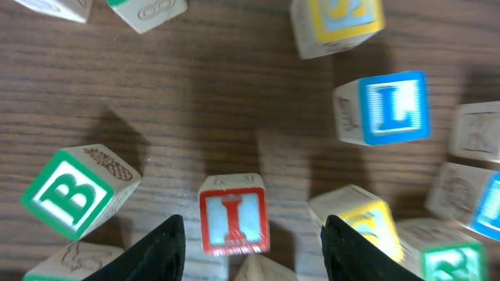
1. What's the camera depth reading for the blue-lettered block at pixel [462, 201]?
A) 12 cm
B) 8 cm
C) 19 cm
D) 30 cm
A) 12 cm
2. Specify the displacement of the fingertips to the cube at pixel [380, 104], resolved along the gripper's left-right, up-down and forward-back axes.
A) 6 cm to the left, 4 cm down, 4 cm forward
B) 6 cm to the right, 4 cm up, 4 cm forward
C) 6 cm to the right, 4 cm down, 4 cm forward
D) 6 cm to the left, 4 cm up, 4 cm forward
B) 6 cm to the right, 4 cm up, 4 cm forward
3. is the gripper right of the blue-lettered block at pixel [462, 201]
A) Yes
B) No
B) No
